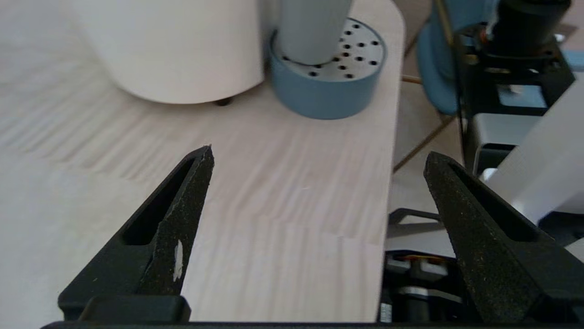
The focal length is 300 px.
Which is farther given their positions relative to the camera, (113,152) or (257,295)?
(113,152)

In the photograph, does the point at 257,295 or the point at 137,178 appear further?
the point at 137,178

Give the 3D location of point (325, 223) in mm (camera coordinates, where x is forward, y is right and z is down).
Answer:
(252, 28, 48)

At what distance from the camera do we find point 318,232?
247mm

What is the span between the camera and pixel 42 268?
225 millimetres

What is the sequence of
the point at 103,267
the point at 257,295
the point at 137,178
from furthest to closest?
1. the point at 137,178
2. the point at 257,295
3. the point at 103,267

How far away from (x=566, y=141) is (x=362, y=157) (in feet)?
0.503

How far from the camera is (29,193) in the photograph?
0.855 ft

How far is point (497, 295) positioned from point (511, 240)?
16 millimetres

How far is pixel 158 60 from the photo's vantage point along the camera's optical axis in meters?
0.259

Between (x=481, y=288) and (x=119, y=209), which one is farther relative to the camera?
(x=119, y=209)

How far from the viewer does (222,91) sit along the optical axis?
0.977 ft

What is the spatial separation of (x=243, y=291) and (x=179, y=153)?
0.146 m

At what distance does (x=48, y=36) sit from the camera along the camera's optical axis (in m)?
0.390

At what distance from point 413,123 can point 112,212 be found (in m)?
1.318

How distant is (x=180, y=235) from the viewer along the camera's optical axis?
94 mm

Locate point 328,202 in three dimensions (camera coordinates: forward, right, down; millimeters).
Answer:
(263, 32, 31)

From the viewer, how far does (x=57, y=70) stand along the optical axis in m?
0.351

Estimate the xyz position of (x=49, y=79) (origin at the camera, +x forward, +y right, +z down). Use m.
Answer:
(0.343, -0.283, -0.101)

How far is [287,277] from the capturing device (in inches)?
8.94

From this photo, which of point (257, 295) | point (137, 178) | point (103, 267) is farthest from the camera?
point (137, 178)

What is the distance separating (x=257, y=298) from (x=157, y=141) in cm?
18.0

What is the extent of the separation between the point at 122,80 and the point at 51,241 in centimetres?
15.9
